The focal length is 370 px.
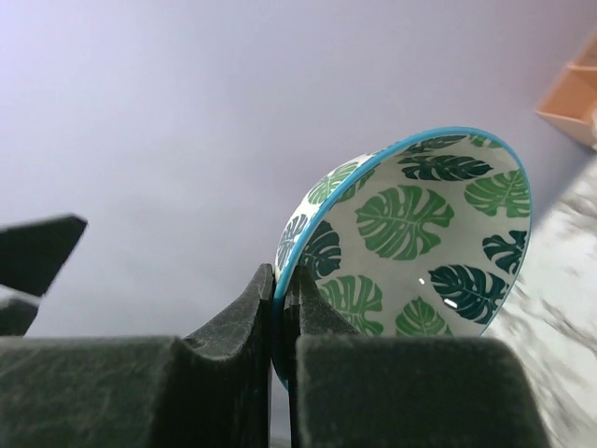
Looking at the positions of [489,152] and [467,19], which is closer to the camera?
[489,152]

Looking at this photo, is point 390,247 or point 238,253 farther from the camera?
point 238,253

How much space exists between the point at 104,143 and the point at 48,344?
0.50m

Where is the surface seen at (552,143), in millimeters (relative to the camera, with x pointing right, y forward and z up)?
(351, 504, 114)

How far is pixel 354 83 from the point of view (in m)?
0.46

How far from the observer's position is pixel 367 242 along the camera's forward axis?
0.18 metres

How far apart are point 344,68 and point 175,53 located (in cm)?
20.1

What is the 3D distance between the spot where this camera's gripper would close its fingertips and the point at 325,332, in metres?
0.07

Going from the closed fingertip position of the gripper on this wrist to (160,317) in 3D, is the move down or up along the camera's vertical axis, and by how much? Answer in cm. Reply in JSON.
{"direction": "down", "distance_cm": 12.8}

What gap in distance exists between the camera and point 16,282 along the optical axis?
255 millimetres

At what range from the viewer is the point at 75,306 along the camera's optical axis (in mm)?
561

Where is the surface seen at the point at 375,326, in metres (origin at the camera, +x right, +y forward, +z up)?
(0.038, 0.186, -0.051)

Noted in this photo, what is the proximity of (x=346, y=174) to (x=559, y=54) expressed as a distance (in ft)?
1.63

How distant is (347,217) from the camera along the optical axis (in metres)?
0.17

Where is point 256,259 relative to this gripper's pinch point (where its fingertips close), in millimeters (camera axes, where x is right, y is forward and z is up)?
(-57, 398, -31)

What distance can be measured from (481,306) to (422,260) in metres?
0.04

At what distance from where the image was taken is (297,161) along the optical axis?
1.612ft

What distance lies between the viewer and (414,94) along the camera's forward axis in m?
0.47

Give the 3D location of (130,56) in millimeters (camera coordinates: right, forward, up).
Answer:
(-198, 424, 197)

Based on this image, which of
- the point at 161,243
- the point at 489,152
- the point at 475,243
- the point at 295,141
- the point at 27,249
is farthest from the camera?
the point at 161,243

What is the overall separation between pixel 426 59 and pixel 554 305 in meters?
0.34

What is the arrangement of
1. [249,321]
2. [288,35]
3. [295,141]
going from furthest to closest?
[295,141] → [288,35] → [249,321]

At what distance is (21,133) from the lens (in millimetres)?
450

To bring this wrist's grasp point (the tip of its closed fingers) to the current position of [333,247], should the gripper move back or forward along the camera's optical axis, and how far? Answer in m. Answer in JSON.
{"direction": "forward", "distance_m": 0.028}

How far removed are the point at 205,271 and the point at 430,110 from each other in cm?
38.7

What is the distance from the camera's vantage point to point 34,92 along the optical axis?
0.43 m

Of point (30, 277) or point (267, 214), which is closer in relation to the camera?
point (30, 277)
